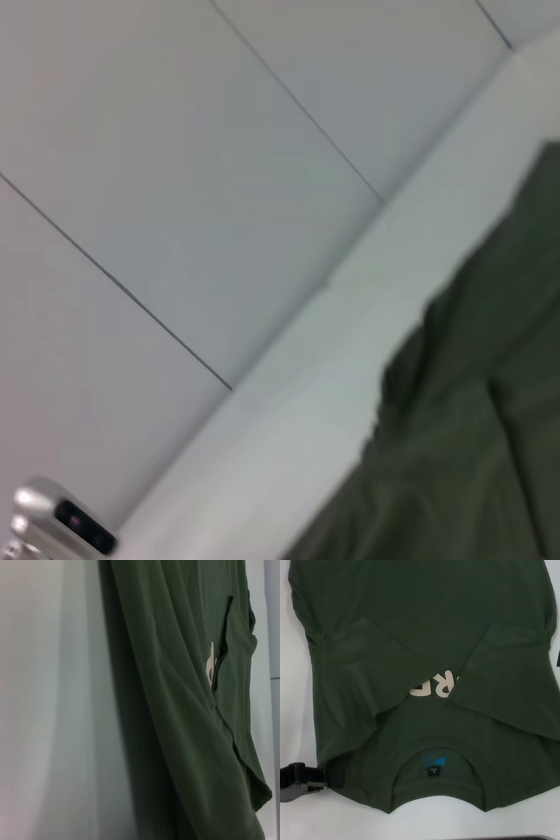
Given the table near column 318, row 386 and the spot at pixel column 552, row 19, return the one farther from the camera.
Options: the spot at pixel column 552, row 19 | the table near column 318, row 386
the spot at pixel column 552, row 19
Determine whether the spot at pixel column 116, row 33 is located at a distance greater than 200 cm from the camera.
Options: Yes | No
No
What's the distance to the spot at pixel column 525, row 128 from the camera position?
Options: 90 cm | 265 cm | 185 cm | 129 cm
90 cm
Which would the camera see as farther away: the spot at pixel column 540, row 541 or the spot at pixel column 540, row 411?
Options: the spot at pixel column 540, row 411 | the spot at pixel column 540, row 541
the spot at pixel column 540, row 411
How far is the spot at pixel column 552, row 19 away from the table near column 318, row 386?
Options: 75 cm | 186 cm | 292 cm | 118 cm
75 cm
